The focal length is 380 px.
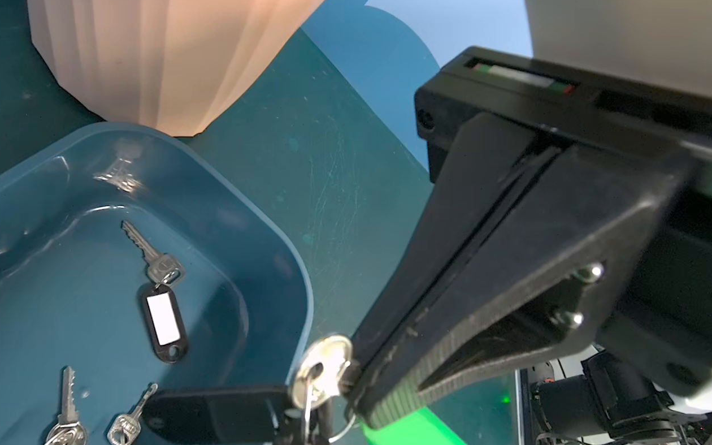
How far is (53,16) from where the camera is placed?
205 millimetres

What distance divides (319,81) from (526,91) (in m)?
0.421

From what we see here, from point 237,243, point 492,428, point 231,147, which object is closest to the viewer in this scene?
point 237,243

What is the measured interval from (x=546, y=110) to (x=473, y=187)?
27 mm

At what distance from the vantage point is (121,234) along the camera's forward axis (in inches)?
8.81

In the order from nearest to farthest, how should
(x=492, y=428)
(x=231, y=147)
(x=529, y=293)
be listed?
(x=529, y=293) → (x=231, y=147) → (x=492, y=428)

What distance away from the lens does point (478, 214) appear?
97 mm

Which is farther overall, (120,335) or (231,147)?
(231,147)

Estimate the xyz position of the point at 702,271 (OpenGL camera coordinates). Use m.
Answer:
(0.075, -0.010, -0.096)

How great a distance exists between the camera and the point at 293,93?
1.448ft

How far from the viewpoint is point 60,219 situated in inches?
7.77

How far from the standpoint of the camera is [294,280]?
0.813 ft

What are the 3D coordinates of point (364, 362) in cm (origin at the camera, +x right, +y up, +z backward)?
(0.1, -3.2, -9.4)

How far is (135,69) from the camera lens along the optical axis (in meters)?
0.216

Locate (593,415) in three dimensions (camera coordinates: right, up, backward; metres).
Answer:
(0.246, -0.190, -0.442)

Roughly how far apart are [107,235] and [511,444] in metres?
0.437

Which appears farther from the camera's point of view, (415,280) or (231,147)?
(231,147)

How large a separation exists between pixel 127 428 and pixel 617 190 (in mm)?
224

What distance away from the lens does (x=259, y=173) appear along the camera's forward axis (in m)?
0.339

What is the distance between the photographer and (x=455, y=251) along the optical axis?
95 mm

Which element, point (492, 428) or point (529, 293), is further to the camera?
point (492, 428)

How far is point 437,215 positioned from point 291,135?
0.325 metres

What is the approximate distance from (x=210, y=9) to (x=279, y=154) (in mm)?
183
